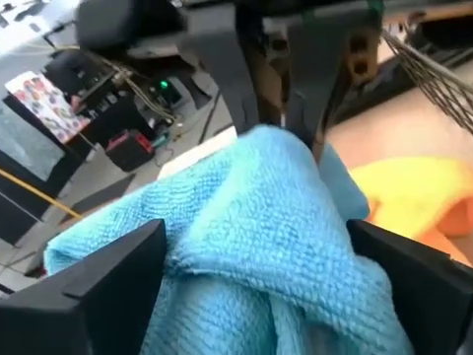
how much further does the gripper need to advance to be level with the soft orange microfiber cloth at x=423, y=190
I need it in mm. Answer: 125 millimetres
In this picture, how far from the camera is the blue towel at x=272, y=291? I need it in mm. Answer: 76 millimetres
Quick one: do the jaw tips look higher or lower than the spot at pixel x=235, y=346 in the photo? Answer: higher
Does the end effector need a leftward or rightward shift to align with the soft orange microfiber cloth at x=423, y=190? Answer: right
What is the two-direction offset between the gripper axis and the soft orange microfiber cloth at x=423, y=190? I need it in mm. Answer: right by 133 millimetres, down by 33 millimetres
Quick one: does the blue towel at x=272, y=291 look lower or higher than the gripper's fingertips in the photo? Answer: lower
